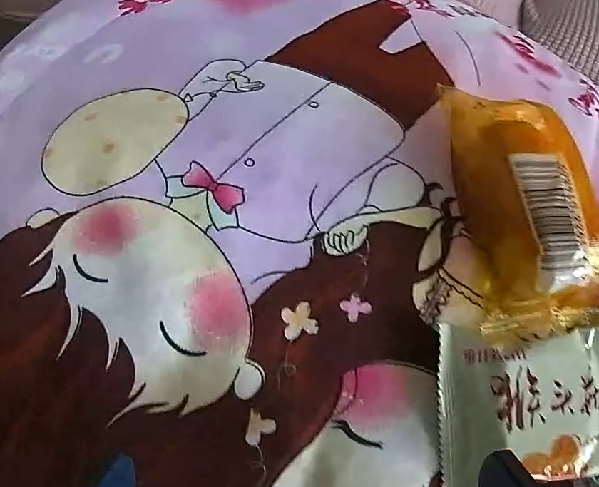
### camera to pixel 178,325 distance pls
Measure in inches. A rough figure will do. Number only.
6

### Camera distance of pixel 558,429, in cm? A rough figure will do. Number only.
12

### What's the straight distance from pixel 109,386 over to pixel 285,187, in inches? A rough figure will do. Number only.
4

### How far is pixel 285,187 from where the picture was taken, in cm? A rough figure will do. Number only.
17

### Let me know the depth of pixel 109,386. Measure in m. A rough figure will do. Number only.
0.14

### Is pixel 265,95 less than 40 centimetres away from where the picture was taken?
Yep.

